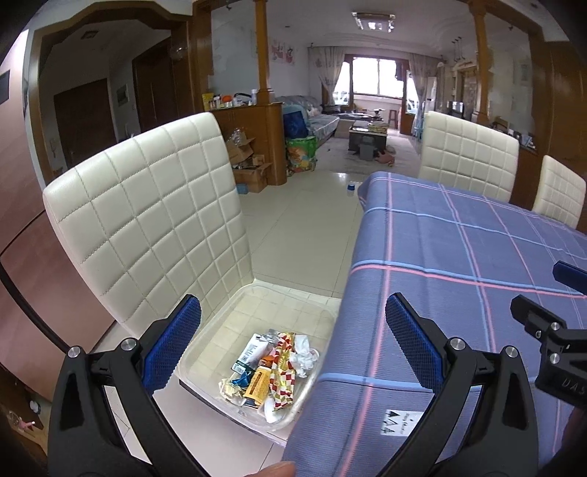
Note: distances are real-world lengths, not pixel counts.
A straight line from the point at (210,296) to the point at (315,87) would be 6.05 metres long.
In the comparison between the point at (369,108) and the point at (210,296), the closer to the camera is the point at (210,296).
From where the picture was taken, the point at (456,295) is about 0.24 metres away.
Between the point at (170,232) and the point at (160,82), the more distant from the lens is the point at (160,82).
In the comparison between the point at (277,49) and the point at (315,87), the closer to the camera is the point at (277,49).
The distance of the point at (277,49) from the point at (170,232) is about 4.52 metres.
